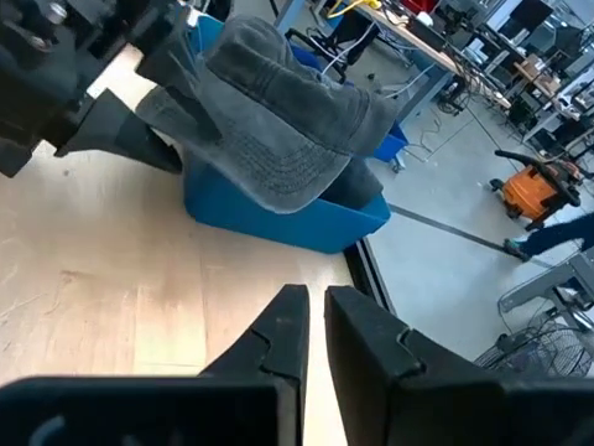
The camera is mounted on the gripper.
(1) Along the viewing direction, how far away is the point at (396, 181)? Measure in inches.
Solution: approx. 107.3 in
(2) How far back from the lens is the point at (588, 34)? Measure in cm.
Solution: approx. 403.7 cm
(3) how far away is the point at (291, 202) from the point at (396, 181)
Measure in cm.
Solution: approx. 252.0 cm
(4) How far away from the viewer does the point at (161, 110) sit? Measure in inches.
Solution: approx. 10.4 in
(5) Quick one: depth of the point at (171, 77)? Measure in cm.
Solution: approx. 22.8 cm
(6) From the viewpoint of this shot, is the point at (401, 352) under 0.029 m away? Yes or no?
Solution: no
